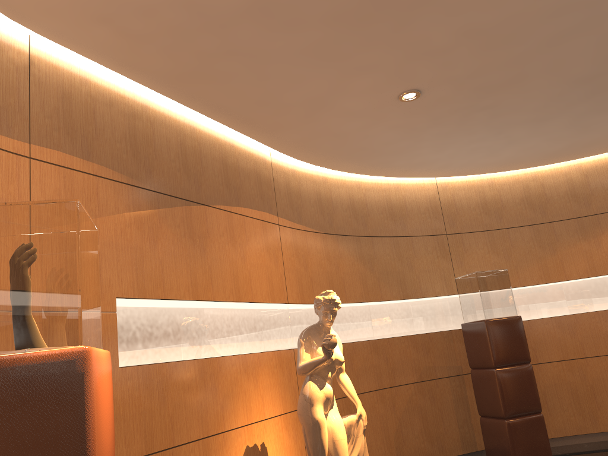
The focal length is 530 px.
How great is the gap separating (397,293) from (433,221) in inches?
43.1

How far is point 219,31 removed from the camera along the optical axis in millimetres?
3147

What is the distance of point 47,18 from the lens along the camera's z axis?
9.32 feet

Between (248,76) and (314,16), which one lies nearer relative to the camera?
(314,16)

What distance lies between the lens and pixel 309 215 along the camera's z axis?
546 cm

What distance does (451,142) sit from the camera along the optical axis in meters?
5.45

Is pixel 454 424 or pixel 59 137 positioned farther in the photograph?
pixel 454 424

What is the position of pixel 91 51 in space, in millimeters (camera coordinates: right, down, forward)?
(-1286, -1064, 3181)

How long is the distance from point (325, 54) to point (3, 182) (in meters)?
2.10

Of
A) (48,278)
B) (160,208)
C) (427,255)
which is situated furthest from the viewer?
(427,255)

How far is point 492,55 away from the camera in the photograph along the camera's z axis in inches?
151

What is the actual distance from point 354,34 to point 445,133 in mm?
2153

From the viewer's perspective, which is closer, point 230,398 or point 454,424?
point 230,398

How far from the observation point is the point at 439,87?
4.21 metres

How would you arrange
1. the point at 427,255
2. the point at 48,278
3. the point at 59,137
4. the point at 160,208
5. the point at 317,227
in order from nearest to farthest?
1. the point at 48,278
2. the point at 59,137
3. the point at 160,208
4. the point at 317,227
5. the point at 427,255

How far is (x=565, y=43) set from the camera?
379 centimetres

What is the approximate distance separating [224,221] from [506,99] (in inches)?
105

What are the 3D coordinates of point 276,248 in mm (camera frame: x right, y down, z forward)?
(-254, 188, 4838)

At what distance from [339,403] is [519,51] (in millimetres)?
3448

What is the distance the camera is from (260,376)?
4.19 metres

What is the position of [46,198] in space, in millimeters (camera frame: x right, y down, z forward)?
(-1409, -164, 2876)

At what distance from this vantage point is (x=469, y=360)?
18.5ft

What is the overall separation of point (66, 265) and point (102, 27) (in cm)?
179
